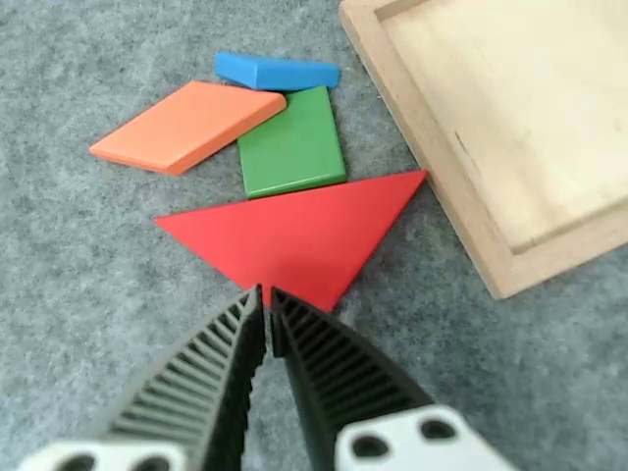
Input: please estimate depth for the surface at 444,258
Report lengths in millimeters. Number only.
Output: 153
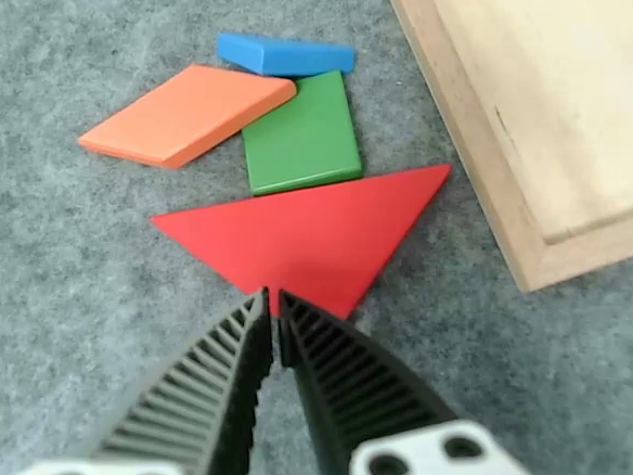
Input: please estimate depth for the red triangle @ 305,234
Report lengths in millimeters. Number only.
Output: 151
